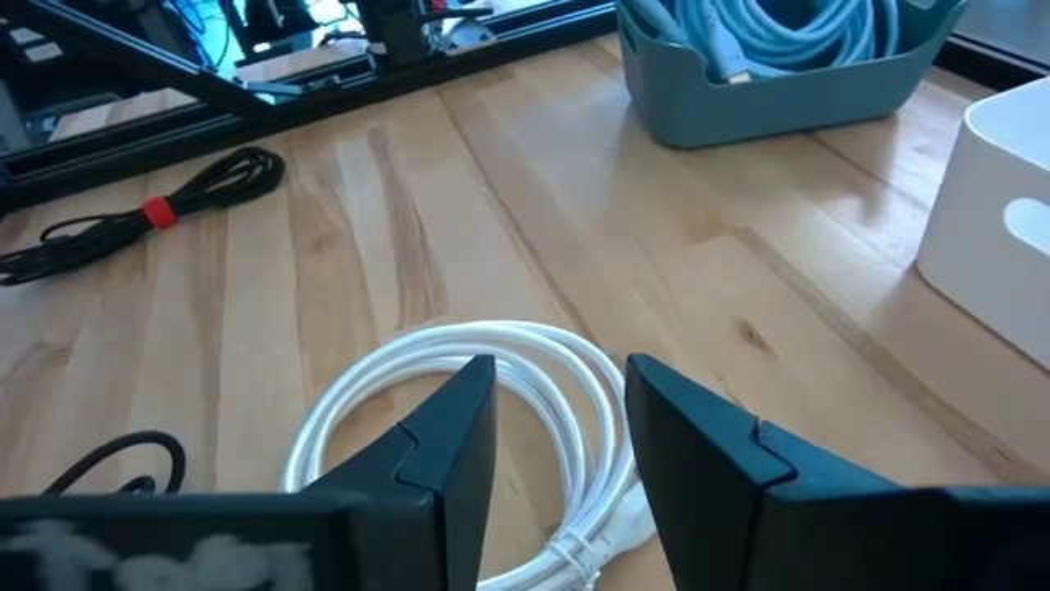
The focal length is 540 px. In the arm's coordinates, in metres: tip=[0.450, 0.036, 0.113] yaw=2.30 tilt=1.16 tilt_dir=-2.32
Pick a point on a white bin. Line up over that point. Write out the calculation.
White bin: at (986, 240)
Where the gripper would land: (611, 567)
Error right in the image ≈ 0.176 m
Error up in the image ≈ 0.114 m
Image right, in the arm's axes = (cos(yaw), sin(yaw)) = (cos(2.30), sin(2.30)) = (-0.666, 0.746)
Image up, in the arm's axes = (-sin(yaw), cos(yaw)) = (-0.746, -0.666)
Move = error right × image right + error up × image up = 0.176 × (-0.666, 0.746) + 0.114 × (-0.746, -0.666) = (-0.202, 0.055) m
New position = tip + move = (0.450, 0.036) + (-0.202, 0.055) = (0.248, 0.091) m
Distance to move = √((-0.202)² + 0.055²) = 0.209 m
Already lined up (within 0.02 m)? 0.209 ≥ 0.02, so no
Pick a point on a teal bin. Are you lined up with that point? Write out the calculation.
Teal bin: at (698, 114)
Where the gripper would land: (611, 567)
Error right in the image ≈ 0.087 m
Error up in the image ≈ 0.260 m
Image right, in the arm's axes = (cos(yaw), sin(yaw)) = (cos(2.30), sin(2.30)) = (-0.666, 0.746)
Image up, in the arm's axes = (-sin(yaw), cos(yaw)) = (-0.746, -0.666)
Move = error right × image right + error up × image up = 0.087 × (-0.666, 0.746) + 0.260 × (-0.746, -0.666) = (-0.252, -0.108) m
New position = tip + move = (0.450, 0.036) + (-0.252, -0.108) = (0.198, -0.072) m
Distance to move = √((-0.252)² + (-0.108)²) = 0.274 m
Lined up (within 0.02 m)? 0.274 ≥ 0.02, so no
